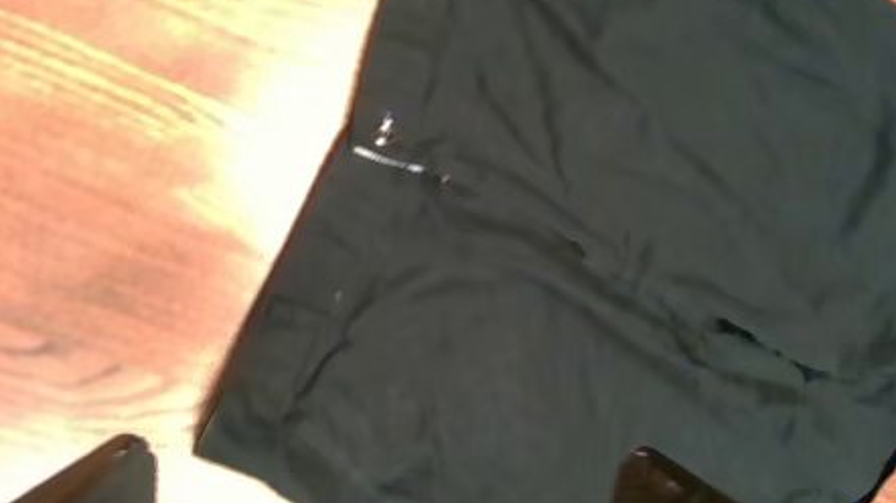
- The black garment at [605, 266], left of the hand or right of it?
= right
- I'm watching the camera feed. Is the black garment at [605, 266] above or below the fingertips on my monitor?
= above
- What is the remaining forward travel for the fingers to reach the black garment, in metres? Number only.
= 0.324
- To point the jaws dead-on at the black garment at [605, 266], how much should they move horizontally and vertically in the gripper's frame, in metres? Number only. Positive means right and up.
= 0.146, -0.142
